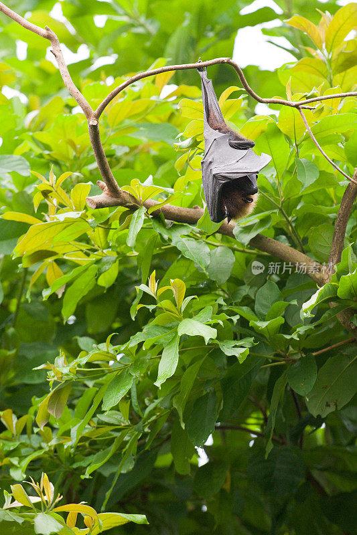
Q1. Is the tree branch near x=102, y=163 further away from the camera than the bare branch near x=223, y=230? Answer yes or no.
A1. No

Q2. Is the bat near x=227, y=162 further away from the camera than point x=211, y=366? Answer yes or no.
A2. No

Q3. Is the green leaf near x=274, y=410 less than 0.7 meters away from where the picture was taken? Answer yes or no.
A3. No

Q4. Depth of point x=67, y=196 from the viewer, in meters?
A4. Looks like 1.351 meters.

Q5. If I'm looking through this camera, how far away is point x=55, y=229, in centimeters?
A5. 130.3 centimeters, roughly.

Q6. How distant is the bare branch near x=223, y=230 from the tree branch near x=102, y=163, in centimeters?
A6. Roughly 30.6 centimeters in a straight line.

